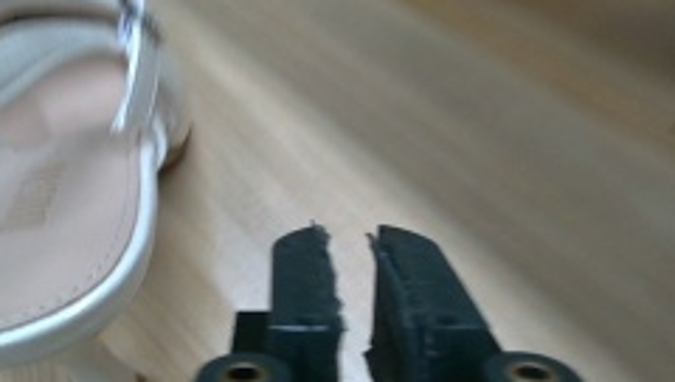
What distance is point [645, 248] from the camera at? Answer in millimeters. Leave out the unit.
186
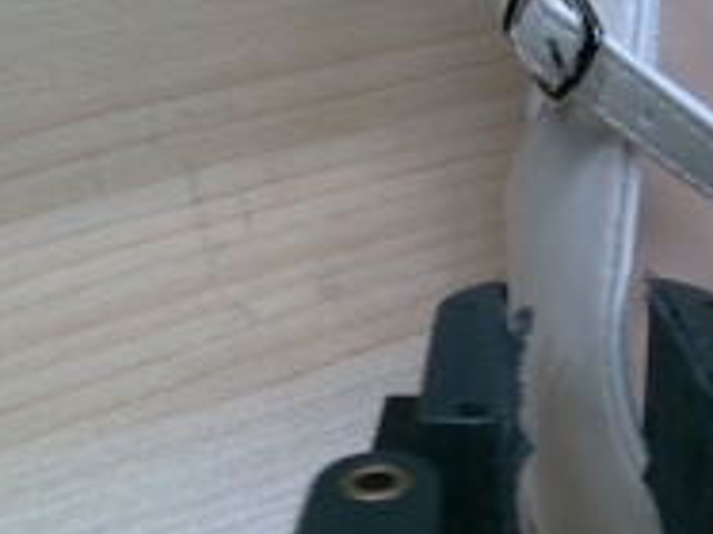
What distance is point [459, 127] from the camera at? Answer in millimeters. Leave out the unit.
188
